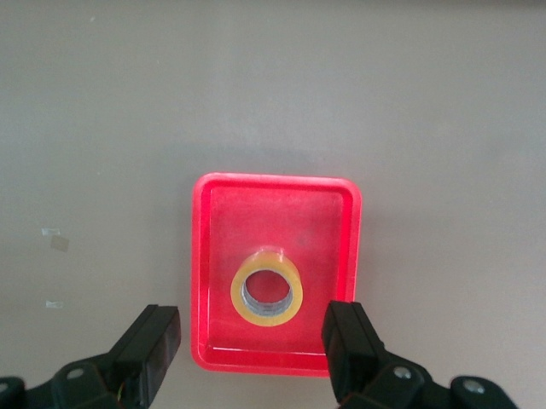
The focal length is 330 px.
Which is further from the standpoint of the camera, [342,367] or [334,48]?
[334,48]

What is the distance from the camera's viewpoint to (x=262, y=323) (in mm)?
524

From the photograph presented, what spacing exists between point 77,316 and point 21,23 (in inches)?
19.67

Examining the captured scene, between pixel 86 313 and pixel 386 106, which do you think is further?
pixel 86 313

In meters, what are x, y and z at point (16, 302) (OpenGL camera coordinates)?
(-0.460, -0.173, -0.582)

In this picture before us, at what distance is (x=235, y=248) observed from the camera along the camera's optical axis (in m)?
0.559

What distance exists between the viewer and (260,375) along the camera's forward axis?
0.584m

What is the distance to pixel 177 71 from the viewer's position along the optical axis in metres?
0.533

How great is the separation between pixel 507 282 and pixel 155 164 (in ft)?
2.049

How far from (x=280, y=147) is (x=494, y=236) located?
0.386 meters

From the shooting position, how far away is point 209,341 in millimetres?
576

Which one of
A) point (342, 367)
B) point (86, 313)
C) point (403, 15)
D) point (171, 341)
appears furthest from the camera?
point (86, 313)

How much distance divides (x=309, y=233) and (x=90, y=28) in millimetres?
489

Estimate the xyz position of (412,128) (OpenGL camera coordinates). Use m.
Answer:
(0.222, 0.126, -0.531)

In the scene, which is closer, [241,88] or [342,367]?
[342,367]

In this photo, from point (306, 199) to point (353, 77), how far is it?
0.210 m

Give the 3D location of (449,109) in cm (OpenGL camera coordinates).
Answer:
(28.0, 15.5, -52.6)

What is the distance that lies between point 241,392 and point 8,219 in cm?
50.9

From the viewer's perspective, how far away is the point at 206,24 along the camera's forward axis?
524 mm

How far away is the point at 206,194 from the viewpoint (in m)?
0.538

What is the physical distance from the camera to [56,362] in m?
0.593

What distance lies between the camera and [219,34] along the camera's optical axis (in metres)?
0.525

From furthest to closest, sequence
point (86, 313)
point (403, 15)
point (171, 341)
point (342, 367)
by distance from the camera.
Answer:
point (86, 313) > point (403, 15) > point (171, 341) > point (342, 367)
